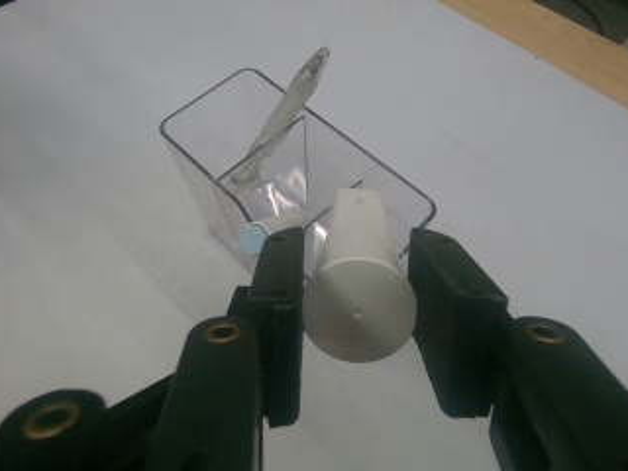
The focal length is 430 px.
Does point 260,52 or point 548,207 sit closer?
point 548,207

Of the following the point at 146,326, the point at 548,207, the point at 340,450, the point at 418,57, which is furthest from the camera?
the point at 418,57

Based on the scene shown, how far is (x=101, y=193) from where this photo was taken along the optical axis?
1.016 feet

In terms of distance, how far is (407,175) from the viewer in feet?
1.045

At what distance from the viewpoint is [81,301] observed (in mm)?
270

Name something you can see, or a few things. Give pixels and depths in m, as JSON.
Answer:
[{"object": "white marker", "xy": [360, 281], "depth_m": 0.079}, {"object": "blue-capped marker", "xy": [252, 236], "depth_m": 0.151}]

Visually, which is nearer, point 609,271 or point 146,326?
point 146,326

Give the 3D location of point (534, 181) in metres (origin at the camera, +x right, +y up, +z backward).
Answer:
(0.164, 0.040, -0.317)

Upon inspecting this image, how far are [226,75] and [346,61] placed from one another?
106 millimetres

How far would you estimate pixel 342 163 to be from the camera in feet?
0.721

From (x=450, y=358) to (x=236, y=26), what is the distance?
40.4 centimetres

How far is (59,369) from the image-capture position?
0.250 metres

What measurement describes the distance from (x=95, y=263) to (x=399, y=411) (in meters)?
0.214

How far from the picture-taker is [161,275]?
10.99 inches

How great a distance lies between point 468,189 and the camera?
0.313 metres

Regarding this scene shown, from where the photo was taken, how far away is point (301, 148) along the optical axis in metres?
0.237

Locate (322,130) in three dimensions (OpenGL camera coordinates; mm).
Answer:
(4, 52, -213)

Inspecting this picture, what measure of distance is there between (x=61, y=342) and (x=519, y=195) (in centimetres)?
32.2
